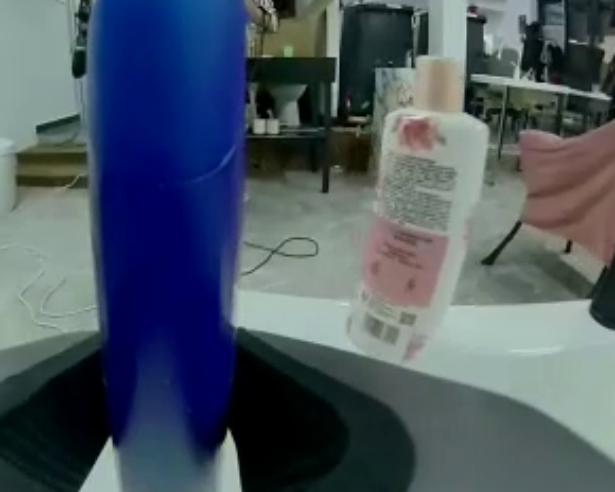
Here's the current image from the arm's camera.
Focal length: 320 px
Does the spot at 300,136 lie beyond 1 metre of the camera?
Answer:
yes
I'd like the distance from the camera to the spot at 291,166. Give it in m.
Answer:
Its depth is about 2.56 metres.
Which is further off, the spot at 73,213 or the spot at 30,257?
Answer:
The spot at 73,213.
